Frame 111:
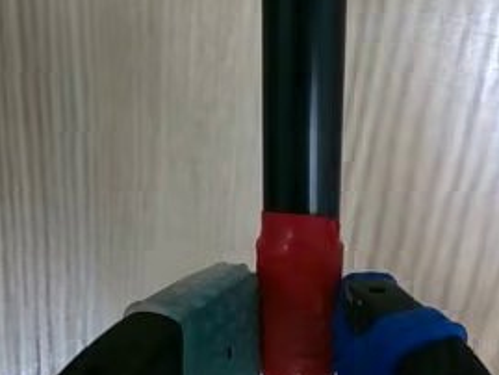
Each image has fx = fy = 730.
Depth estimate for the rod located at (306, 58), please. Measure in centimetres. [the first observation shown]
10.1

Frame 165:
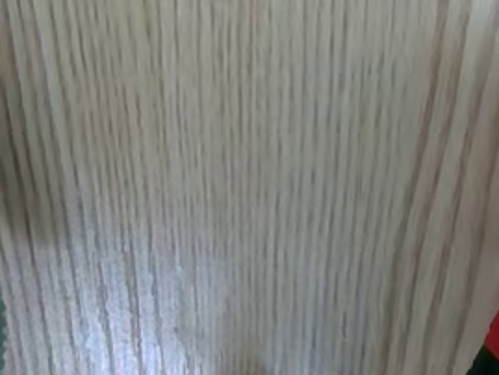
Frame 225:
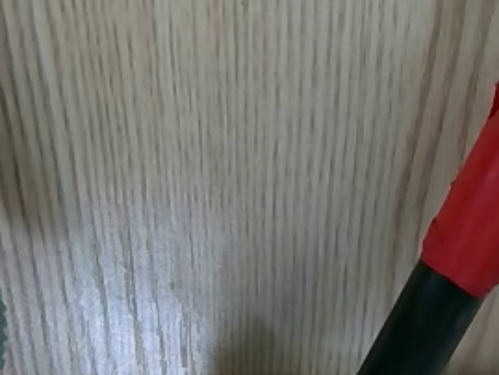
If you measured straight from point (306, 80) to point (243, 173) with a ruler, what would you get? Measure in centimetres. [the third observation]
2.0

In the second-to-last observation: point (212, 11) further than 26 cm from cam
No.

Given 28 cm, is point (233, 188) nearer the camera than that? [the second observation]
Yes.

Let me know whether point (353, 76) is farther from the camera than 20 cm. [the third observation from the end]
No.

